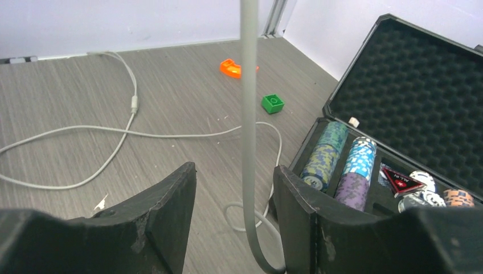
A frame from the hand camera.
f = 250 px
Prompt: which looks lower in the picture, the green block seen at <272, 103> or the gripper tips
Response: The gripper tips are lower in the picture.

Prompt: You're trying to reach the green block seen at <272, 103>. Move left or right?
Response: It's right for the green block seen at <272, 103>.

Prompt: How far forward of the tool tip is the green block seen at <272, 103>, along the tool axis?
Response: Roughly 284 mm ahead of the tips.

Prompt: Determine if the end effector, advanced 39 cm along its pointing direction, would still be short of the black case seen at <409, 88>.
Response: no

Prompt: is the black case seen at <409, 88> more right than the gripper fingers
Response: yes

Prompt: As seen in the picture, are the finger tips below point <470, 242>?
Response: No.

